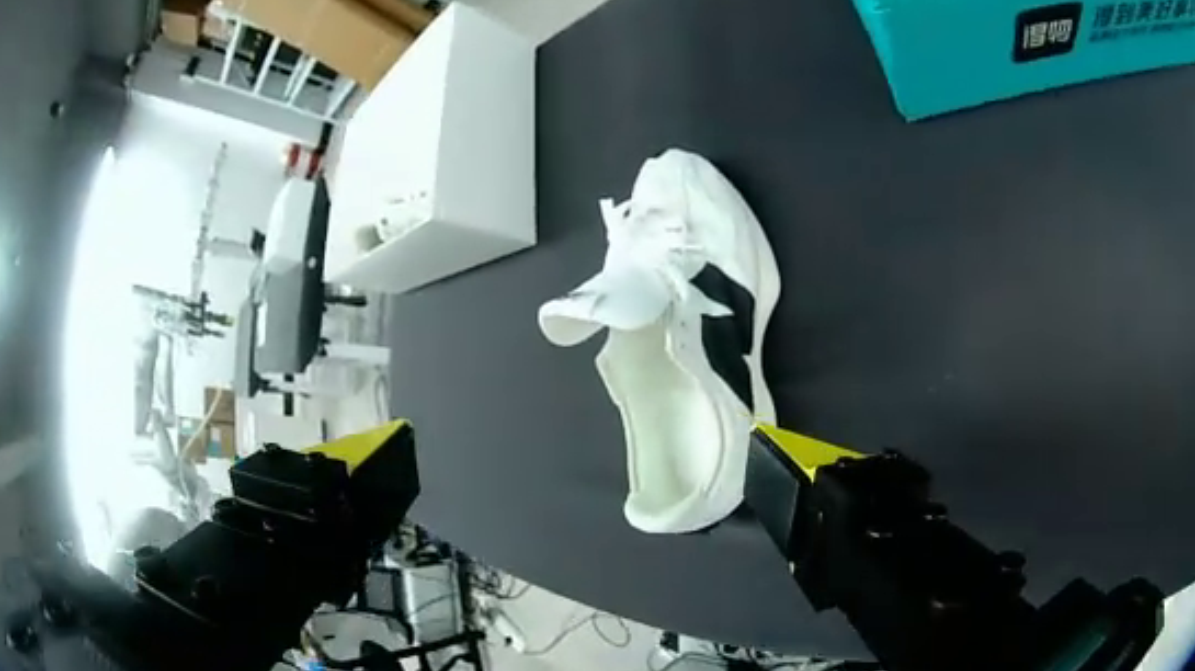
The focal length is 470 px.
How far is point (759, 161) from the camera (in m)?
0.36
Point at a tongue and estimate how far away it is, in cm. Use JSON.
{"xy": [628, 297], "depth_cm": 27.1}
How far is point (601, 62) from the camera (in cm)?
51.7
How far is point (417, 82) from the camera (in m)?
0.60
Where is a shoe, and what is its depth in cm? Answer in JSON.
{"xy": [685, 288], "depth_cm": 28.8}
